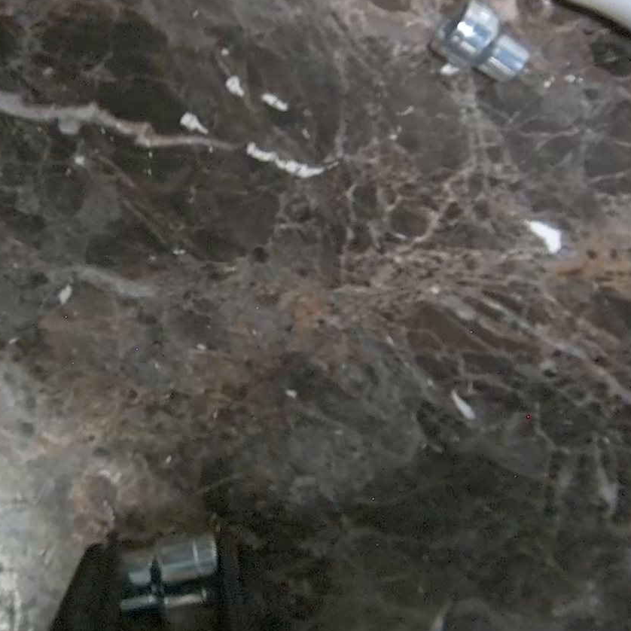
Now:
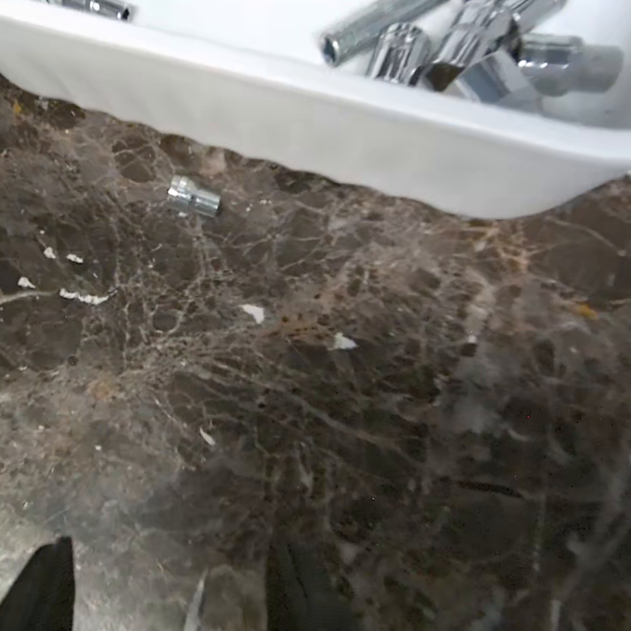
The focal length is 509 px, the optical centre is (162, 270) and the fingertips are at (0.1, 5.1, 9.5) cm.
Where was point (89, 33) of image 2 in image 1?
out of view
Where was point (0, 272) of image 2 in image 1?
[152, 98]
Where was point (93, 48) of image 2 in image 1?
out of view
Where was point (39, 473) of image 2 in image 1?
[193, 416]
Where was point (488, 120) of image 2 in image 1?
out of view
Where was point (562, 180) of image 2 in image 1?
out of view
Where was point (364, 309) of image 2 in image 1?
out of view
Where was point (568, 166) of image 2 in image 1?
out of view
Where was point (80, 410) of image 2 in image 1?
[266, 332]
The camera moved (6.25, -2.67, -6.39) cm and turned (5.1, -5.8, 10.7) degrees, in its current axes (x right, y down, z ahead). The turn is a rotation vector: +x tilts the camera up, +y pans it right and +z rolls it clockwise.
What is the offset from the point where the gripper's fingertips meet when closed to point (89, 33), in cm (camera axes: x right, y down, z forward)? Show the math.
Match in image 1: out of view, so can't triangulate
Depth by eye ≈ 12.5 cm
Right of the camera ≈ -1.8 cm
Down from the camera ≈ -5.4 cm
Offset = (right, down, depth) − fingertips = (-1.8, -5.4, 12.5) − (0.1, 5.1, 9.5) = (-1.9, -10.5, 3.0) cm
Between the fingers? no
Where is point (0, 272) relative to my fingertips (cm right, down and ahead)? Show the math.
Match in image 1: (152, 98)
Lens distortion: small
With the camera's turn undone = (152, 98) rotated by (-5.1, 5.8, -10.7) degrees = (176, 147)
Disparity in x = 176 − 0 = 176 px
Pixels from centre = 176 − 162 = 14 px
Depth = (focal length × move right − pixels from centre × move ahead) / disparity = (509 × 6.25 − 14 × (-6.39)) / 176 = (3181.25 − (-89.46)) / 176 = 3270.71 / 176 = 18.6 cm
Right of the camera = (x − centre x) × depth / focal length = (0 − 162) × 18.6 / 509 = -5.9 cm
Down from the camera = (y − centre y) × depth / focal length = (272 − 270) × 18.6 / 509 = 0.1 cm
Offset = (right, down, depth) − fingertips = (-5.9, 0.1, 18.6) − (0.1, 5.1, 9.5) = (-6.0, -5.0, 9.1) cm
Between the fingers? no
